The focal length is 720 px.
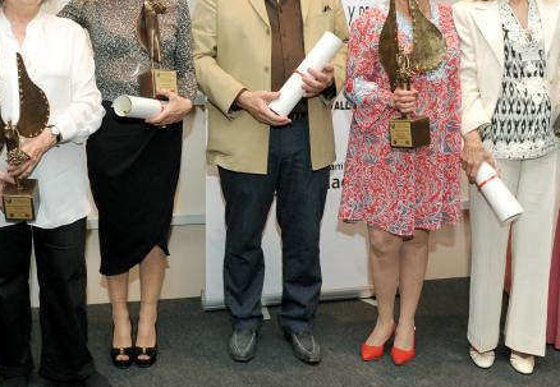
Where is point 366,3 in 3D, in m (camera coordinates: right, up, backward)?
(0.38, 0.86, -3.29)

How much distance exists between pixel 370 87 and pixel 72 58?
3.44 ft

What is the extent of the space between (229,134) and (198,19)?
1.44 ft

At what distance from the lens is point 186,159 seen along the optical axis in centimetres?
346

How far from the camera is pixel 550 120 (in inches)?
107

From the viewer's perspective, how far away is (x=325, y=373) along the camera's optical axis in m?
2.76

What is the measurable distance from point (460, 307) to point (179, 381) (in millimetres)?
1511

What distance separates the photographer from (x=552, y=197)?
109 inches

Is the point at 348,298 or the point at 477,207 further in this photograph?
the point at 348,298

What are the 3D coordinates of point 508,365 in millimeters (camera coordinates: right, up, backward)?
(857, -652, -2919)

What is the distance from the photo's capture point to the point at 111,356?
2765mm

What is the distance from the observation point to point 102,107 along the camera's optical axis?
7.69 ft

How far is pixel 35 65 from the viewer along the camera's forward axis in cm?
217

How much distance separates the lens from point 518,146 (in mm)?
2698

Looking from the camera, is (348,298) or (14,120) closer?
(14,120)

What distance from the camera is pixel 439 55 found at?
2546mm

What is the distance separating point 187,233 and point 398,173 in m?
1.26

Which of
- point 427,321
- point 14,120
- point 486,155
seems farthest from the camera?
point 427,321

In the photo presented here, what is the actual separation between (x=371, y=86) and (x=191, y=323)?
1335 millimetres

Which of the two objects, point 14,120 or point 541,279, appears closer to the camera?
point 14,120

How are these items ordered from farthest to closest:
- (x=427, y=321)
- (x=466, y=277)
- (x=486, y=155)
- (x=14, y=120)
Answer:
(x=466, y=277) → (x=427, y=321) → (x=486, y=155) → (x=14, y=120)

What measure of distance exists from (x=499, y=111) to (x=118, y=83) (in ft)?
4.46

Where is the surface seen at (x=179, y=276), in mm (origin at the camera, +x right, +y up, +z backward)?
(-493, -406, -3532)
